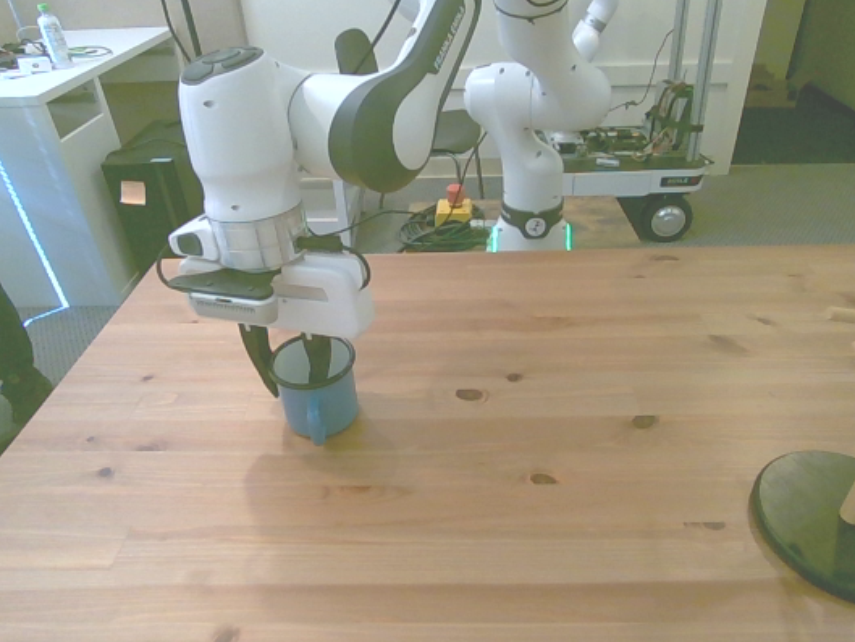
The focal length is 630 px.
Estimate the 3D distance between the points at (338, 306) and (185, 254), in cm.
16.2
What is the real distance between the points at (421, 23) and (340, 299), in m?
0.262
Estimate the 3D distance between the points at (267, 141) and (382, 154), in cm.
9.5
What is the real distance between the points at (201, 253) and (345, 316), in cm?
14.6
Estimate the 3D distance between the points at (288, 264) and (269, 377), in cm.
16.9
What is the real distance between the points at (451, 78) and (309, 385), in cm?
33.9
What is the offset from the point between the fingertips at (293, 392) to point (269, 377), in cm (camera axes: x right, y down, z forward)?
-2.6, -1.6, 0.0
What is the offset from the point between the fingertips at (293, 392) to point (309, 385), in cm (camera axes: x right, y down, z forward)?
2.4, -1.1, -3.0
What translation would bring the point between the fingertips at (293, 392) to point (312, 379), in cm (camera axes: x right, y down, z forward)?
2.9, -1.9, -3.7
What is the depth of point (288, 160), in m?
0.552
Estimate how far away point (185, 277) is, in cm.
63.2
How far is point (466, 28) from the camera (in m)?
0.615
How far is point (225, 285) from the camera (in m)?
0.624
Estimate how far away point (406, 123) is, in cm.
53.3
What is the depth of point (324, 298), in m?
0.590
